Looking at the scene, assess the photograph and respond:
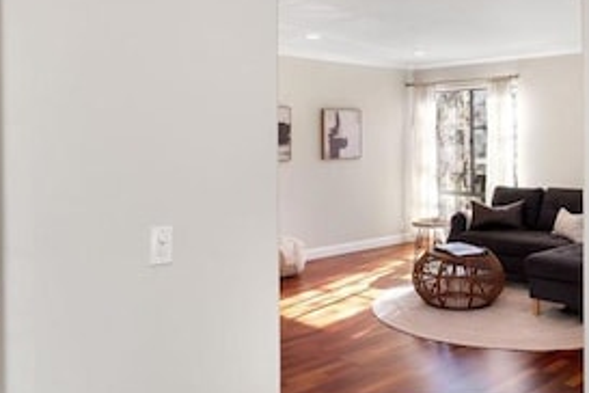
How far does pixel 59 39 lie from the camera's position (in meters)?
1.97

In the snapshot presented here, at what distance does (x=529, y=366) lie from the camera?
367 cm

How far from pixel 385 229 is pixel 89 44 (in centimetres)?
647

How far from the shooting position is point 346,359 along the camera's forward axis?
4069mm

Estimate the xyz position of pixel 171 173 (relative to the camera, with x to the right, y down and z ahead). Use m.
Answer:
(-0.39, -0.08, 2.21)

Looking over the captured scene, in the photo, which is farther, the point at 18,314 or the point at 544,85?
the point at 544,85

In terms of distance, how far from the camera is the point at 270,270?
97.5 inches

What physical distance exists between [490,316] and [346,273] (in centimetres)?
205

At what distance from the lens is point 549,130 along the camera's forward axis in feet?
21.9

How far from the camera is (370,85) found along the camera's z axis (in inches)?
307

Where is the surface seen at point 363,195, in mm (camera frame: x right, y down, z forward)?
(923, -24, 7865)

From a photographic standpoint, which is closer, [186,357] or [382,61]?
[186,357]

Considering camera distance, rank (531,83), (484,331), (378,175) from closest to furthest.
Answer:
(484,331) < (531,83) < (378,175)

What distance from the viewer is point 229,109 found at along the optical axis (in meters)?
2.33

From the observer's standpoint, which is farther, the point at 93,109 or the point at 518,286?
the point at 518,286

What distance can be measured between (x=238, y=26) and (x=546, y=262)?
330cm

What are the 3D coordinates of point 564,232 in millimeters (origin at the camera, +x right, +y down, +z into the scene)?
(2596, 348, 5602)

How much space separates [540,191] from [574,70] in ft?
4.71

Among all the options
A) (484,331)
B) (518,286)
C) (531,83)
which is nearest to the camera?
(484,331)

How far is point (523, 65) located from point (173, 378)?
5.94 m

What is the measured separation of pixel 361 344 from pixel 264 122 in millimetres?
2371

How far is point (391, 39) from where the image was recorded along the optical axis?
241 inches

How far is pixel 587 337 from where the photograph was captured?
6.77 feet
